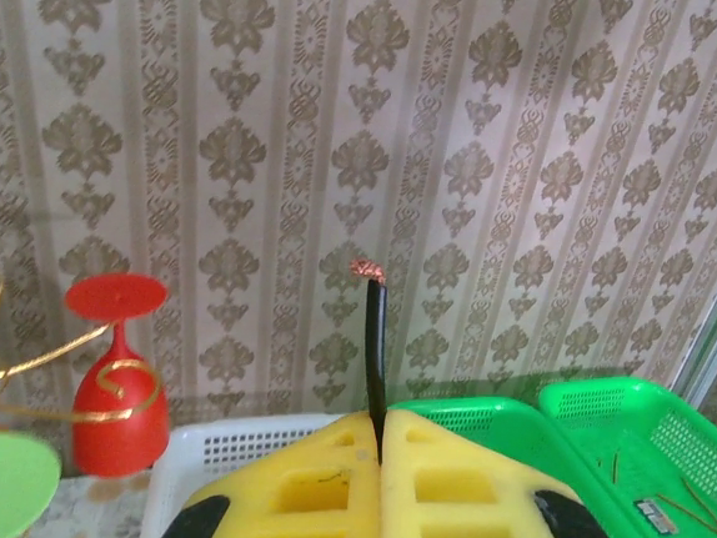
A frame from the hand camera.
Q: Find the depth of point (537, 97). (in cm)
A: Approximately 57.8cm
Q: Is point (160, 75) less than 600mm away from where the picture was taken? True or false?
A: True
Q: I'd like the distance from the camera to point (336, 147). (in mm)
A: Approximately 543mm
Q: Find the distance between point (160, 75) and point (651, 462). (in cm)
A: Approximately 88.7cm
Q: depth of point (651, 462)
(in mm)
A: Approximately 773mm
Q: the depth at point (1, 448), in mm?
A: Approximately 266mm
